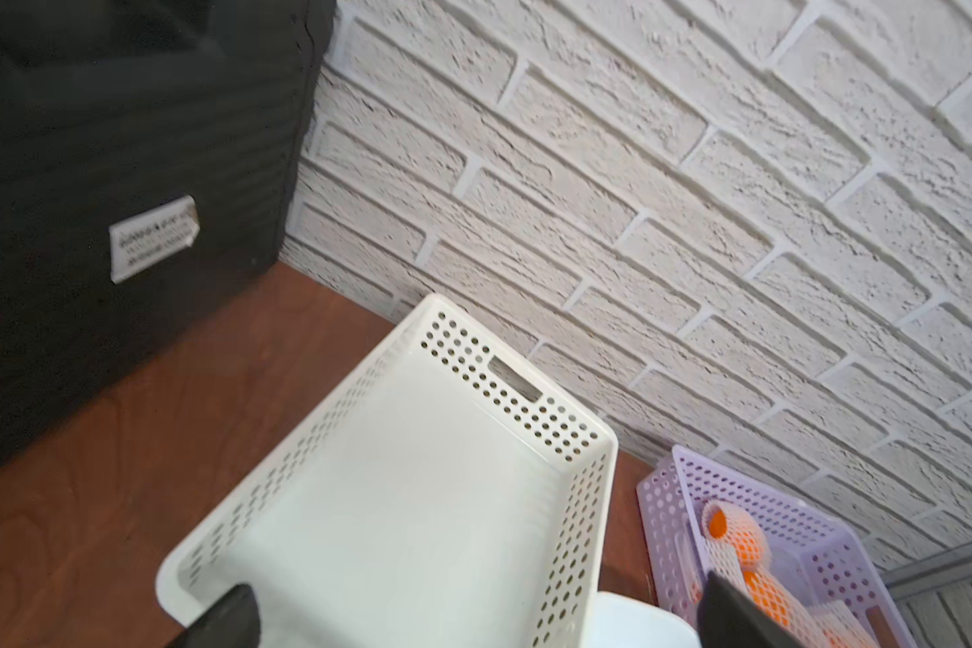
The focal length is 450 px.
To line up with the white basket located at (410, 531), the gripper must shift left.
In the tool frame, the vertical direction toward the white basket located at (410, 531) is down.
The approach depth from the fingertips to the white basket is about 22 centimeters.
